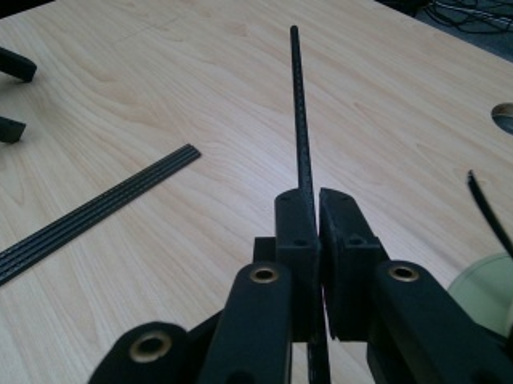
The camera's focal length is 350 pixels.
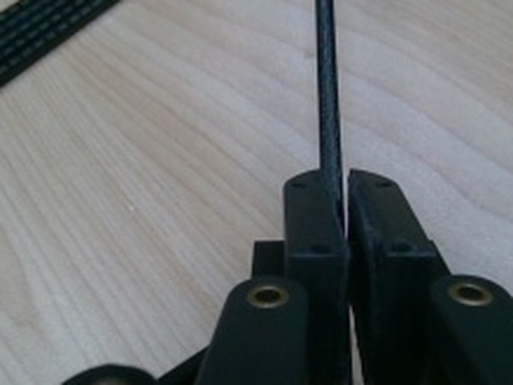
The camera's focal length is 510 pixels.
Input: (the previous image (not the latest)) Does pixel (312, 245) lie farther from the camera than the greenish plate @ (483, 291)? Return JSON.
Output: {"answer": false}
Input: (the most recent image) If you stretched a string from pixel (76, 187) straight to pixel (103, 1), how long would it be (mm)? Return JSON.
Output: {"answer_mm": 72}
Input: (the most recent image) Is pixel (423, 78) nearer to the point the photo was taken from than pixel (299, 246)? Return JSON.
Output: {"answer": false}
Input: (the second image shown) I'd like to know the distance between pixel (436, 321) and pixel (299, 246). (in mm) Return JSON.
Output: {"answer_mm": 23}
